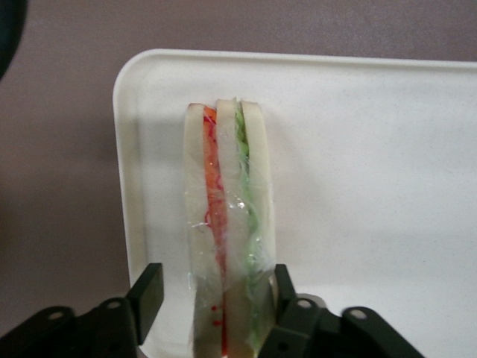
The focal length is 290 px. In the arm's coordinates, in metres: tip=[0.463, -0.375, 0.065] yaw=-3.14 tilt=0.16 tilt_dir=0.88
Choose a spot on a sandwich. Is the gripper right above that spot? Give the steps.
Sandwich: pixel (228, 245)
Going straight down, the gripper lands at: (219, 275)
Error right in the image ≈ 0.009 m
Error up in the image ≈ 0.029 m
Image right, in the arm's axes = (cos(yaw), sin(yaw)) = (cos(-3.14), sin(-3.14)) = (-1.000, -0.002)
Image up, in the arm's axes = (-sin(yaw), cos(yaw)) = (0.002, -1.000)
Move = error right × image right + error up × image up = 0.009 × (-1.000, -0.002) + 0.029 × (0.002, -1.000) = (-0.009, -0.029) m
New position = tip + move = (0.463, -0.375) + (-0.009, -0.029) = (0.454, -0.404) m
Length of the move = √((-0.009)² + (-0.029)²) = 0.030 m
Lined up (within 0.02 m)? 0.030 ≥ 0.02, so no
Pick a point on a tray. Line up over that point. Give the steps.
Tray: pixel (373, 186)
Going straight down, the gripper lands at: (219, 275)
Error right in the image ≈ 0.100 m
Error up in the image ≈ 0.036 m
Image right, in the arm's axes = (cos(yaw), sin(yaw)) = (cos(-3.14), sin(-3.14)) = (-1.000, -0.002)
Image up, in the arm's axes = (-sin(yaw), cos(yaw)) = (0.002, -1.000)
Move = error right × image right + error up × image up = 0.100 × (-1.000, -0.002) + 0.036 × (0.002, -1.000) = (-0.100, -0.036) m
New position = tip + move = (0.463, -0.375) + (-0.100, -0.036) = (0.363, -0.411) m
Length of the move = √((-0.100)² + (-0.036)²) = 0.106 m
Lined up to begin with (within 0.02 m)? 0.106 ≥ 0.02, so no
